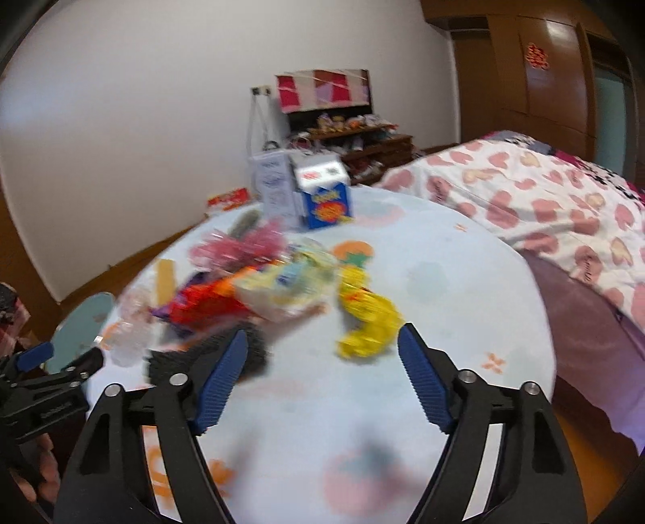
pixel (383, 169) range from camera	2.20 metres
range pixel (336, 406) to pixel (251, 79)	2.25 metres
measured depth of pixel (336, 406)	0.17 metres
